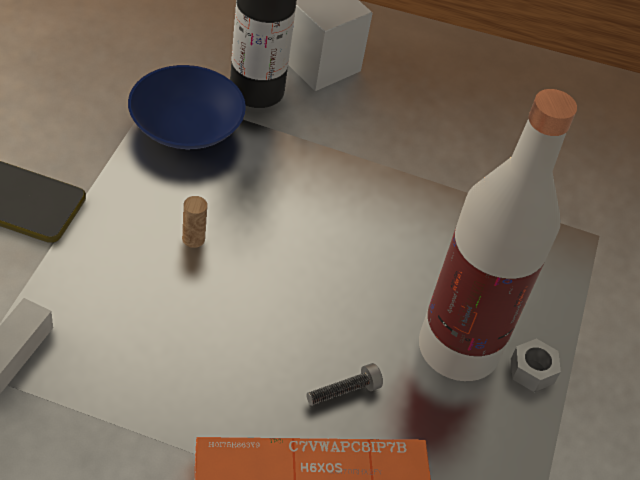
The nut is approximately 4.3 centimetres in width.
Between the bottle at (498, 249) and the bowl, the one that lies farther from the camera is the bowl.
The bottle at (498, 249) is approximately 7.4 centimetres in width.
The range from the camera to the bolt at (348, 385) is 91.8 centimetres.
